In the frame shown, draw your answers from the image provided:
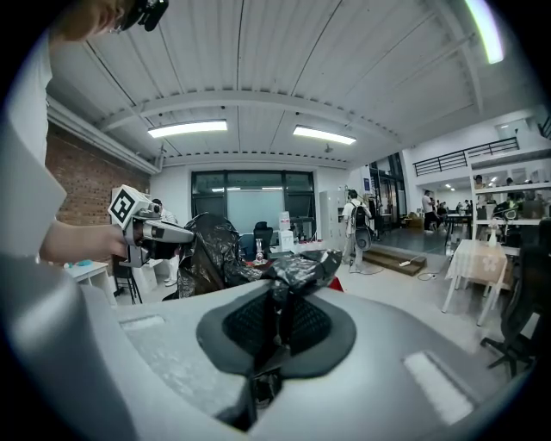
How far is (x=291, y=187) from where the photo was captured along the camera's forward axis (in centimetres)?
388.7

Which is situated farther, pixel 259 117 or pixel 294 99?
pixel 259 117

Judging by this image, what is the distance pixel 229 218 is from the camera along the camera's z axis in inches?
136.30

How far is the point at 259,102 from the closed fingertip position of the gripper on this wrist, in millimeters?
2008

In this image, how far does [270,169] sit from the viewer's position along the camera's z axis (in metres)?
3.670

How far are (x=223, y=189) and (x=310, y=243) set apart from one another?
9.230 ft

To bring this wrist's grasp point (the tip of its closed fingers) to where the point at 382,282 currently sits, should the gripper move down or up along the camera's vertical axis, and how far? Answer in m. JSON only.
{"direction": "down", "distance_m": 1.077}

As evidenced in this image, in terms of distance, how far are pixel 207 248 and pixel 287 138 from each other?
298.4 cm

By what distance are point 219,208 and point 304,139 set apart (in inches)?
108.94

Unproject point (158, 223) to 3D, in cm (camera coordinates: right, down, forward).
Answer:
(-23.8, 1.2, 20.7)

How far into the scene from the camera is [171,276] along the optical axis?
208.9 cm

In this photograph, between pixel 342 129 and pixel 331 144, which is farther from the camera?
pixel 331 144

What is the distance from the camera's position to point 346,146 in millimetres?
2885

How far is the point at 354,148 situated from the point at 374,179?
2293 millimetres

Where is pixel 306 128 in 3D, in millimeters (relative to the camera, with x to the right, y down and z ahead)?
(435, -1346, 1725)

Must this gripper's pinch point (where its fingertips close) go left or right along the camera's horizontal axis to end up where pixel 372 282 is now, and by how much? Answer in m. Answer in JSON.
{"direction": "right", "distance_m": 1.654}

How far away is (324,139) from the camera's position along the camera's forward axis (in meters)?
2.641

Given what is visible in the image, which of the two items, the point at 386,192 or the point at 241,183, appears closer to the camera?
the point at 241,183

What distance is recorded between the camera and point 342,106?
1586 mm

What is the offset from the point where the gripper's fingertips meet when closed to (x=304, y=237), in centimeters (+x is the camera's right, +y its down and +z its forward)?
(83.6, 57.0, 393.5)

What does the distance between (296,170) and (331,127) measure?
1849 millimetres

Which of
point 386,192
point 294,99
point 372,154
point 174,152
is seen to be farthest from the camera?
point 386,192

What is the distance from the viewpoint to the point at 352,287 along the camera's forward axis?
1.858 meters

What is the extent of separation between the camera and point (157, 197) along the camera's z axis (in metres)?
2.660

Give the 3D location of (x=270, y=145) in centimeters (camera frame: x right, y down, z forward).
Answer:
(-17.7, -172.3, 289.7)

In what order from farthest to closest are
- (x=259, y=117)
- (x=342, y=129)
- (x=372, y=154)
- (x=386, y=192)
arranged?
(x=386, y=192)
(x=372, y=154)
(x=342, y=129)
(x=259, y=117)

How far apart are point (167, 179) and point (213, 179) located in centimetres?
126.9
